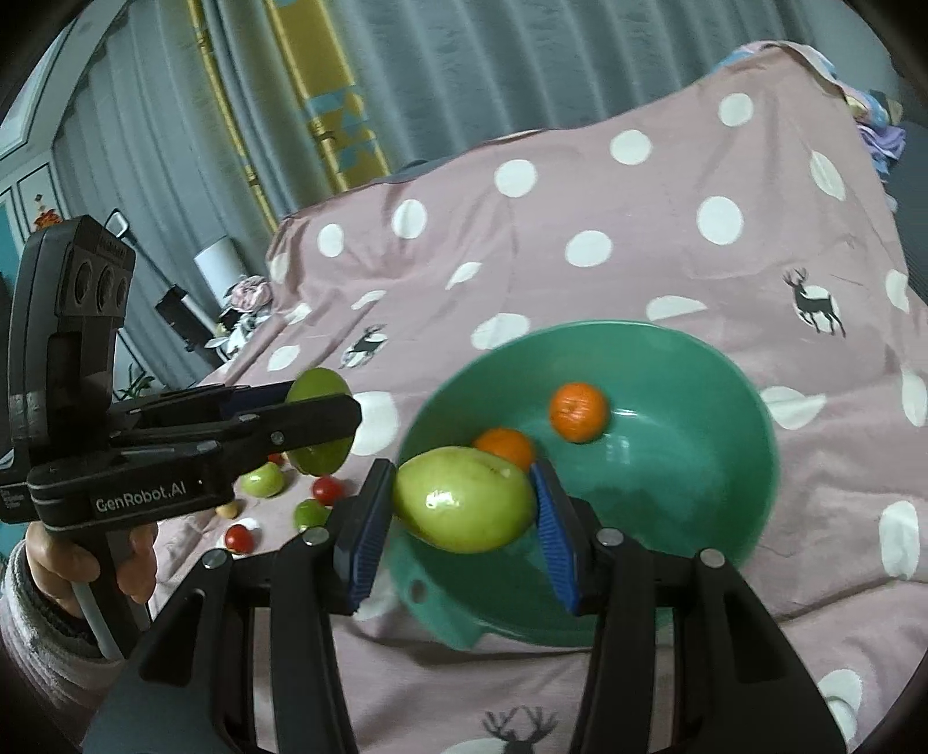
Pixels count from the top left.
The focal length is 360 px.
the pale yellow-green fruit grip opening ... 43 mm
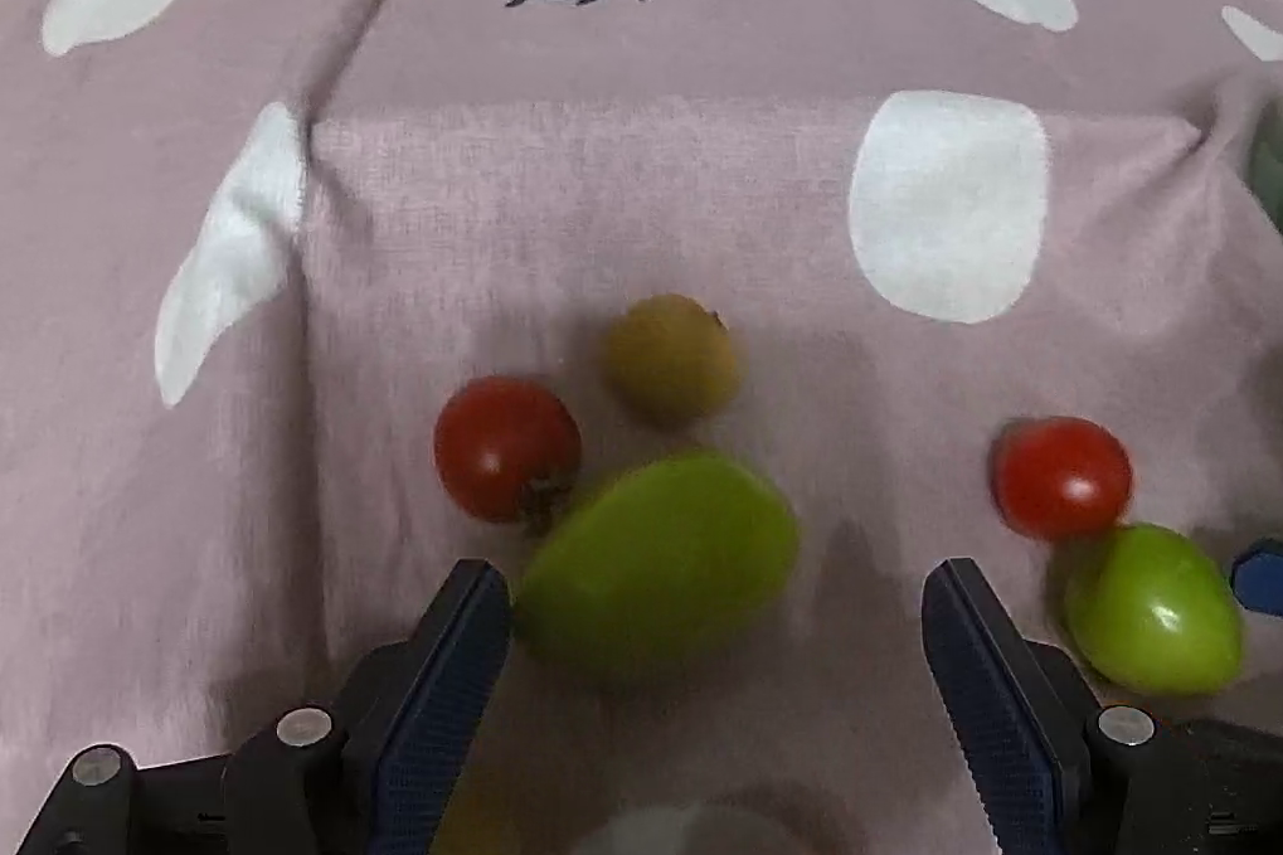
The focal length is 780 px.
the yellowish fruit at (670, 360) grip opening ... 26 mm
